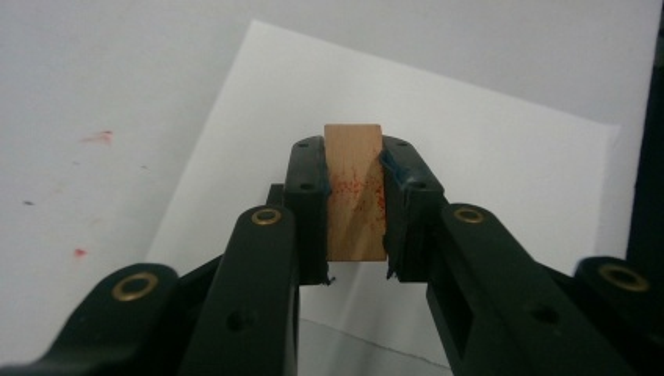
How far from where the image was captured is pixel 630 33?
0.465 feet

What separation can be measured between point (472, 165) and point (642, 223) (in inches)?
2.52

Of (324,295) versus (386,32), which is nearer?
(324,295)

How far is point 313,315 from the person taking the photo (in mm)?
114

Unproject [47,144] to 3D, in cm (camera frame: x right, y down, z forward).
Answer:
(-10.8, -1.6, 12.8)

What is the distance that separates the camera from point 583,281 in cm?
6.4

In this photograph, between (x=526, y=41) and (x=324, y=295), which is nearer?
(x=324, y=295)

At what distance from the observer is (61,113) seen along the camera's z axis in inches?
5.16

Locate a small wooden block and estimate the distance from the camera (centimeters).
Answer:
(356,188), 9.8 centimeters

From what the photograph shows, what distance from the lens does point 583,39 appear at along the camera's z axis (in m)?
0.141

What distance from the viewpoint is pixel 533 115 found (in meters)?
0.133

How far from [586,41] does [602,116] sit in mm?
34

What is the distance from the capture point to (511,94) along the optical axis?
135 mm

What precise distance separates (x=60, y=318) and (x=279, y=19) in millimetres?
137

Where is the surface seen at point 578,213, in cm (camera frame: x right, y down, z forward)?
(9.1, 0.9, 12.4)

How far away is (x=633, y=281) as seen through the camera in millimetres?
63

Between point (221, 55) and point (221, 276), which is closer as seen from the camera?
point (221, 276)

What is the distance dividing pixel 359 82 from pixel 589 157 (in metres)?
0.093
